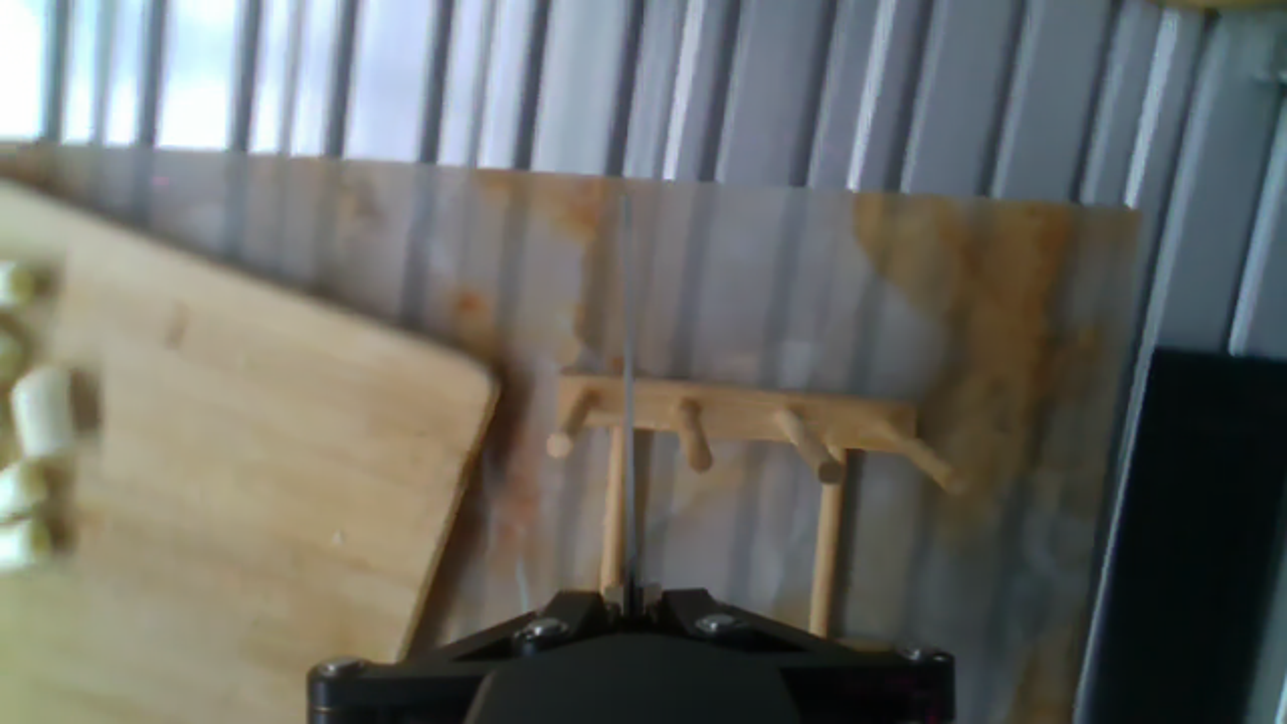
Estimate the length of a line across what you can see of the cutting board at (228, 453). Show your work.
Physical size ≈ 16.7 cm
Endpoints: (75, 453), (473, 453)
Size in pixels = 473 − 75 = 398 px
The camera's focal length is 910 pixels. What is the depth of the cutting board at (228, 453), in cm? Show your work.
Depth = focal length × physical size ÷ size in pixels = 910 × 16.7 ÷ 398 = 38.2 cm
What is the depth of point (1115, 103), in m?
0.388
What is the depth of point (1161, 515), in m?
0.391
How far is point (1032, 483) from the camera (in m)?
0.408
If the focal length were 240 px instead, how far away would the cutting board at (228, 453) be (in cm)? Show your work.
Depth = focal length × physical size ÷ size in pixels = 240 × 16.7 ÷ 398 = 10.1 cm
